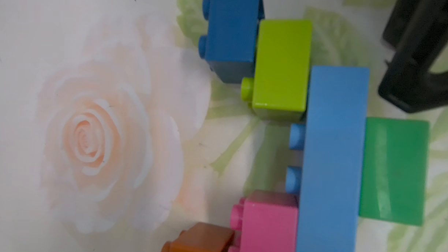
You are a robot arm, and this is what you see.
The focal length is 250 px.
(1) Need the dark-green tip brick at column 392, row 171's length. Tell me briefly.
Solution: About 0.033 m, I think.
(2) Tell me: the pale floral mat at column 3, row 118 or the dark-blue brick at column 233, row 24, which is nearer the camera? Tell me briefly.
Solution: The dark-blue brick.
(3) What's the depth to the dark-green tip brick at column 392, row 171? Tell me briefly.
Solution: Roughly 0.085 m from the viewpoint.
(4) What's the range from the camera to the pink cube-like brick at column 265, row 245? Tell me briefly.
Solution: 0.092 m or so.
